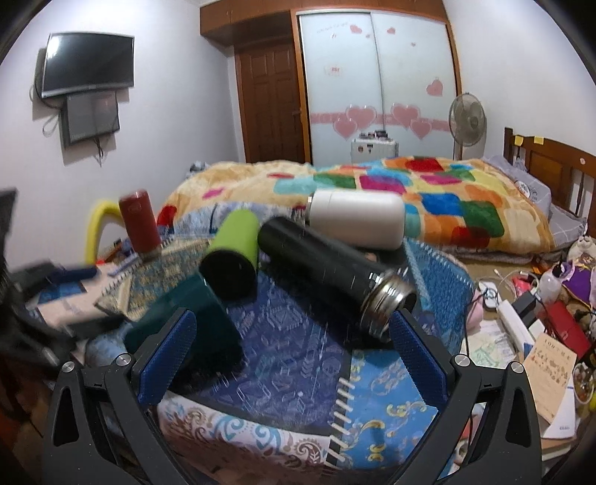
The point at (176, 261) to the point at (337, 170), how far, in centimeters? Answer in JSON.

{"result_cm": 67.7}

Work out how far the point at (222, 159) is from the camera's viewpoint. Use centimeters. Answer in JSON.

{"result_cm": 240.7}

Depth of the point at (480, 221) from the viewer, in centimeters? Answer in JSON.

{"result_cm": 53.1}

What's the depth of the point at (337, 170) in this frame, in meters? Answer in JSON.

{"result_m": 0.830}

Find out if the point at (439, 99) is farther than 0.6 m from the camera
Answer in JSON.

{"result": true}

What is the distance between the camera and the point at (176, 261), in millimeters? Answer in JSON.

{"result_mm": 359}

